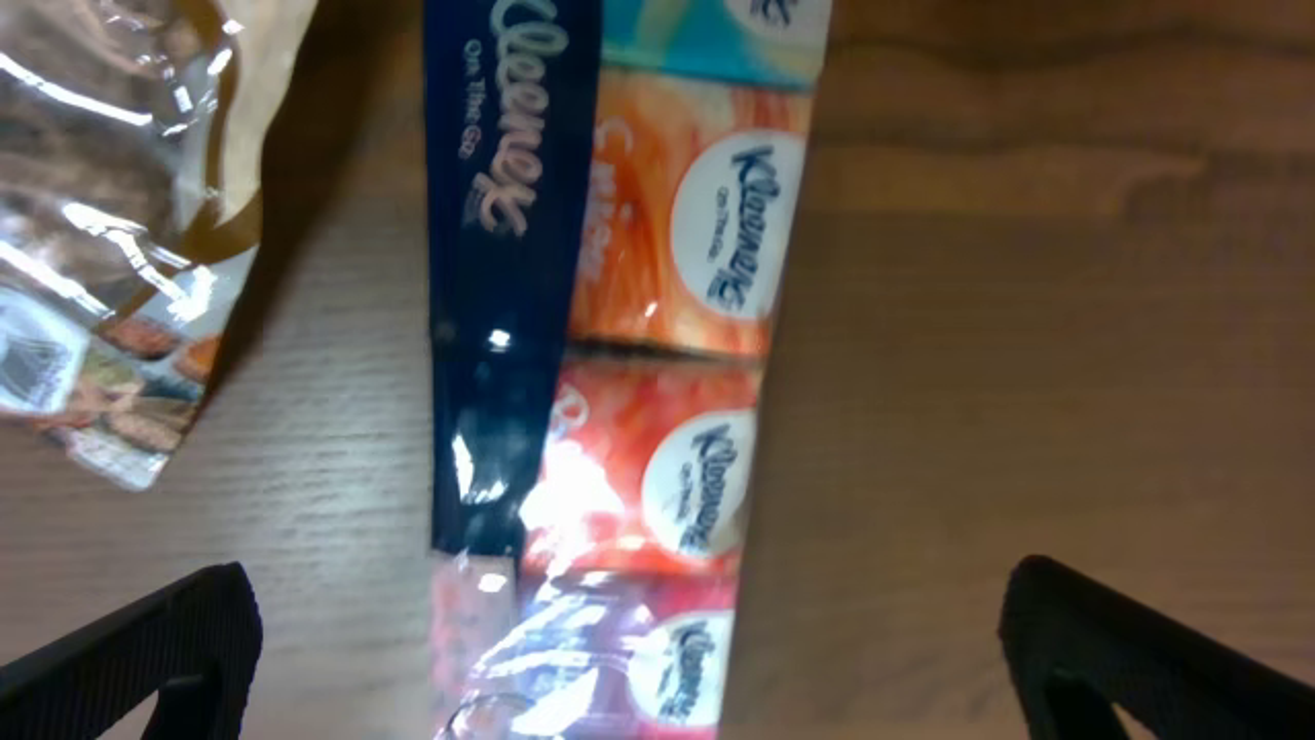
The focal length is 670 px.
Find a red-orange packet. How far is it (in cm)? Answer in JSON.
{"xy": [637, 506], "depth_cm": 14.2}
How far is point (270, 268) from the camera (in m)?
0.18
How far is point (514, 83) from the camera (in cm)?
11.8
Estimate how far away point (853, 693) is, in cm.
23.3
